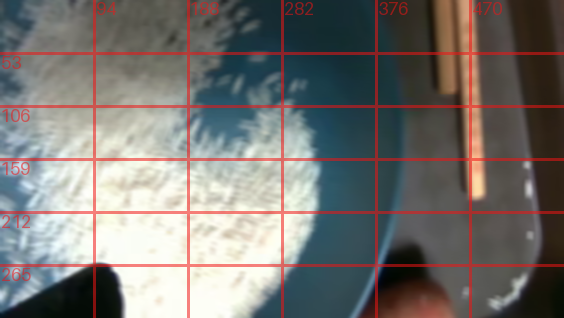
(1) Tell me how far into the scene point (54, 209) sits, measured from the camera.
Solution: I'd estimate 170 millimeters.
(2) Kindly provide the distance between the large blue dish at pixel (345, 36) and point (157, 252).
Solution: The distance is about 100 millimeters.
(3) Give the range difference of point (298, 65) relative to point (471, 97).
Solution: Estimated -25 millimeters.
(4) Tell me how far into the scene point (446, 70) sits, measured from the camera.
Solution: About 179 millimeters from the camera.
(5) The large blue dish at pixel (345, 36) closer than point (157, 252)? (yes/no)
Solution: Yes
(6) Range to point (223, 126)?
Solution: Maybe 168 millimeters.
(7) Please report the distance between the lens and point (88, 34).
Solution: Point (88, 34) sits about 159 millimeters away.
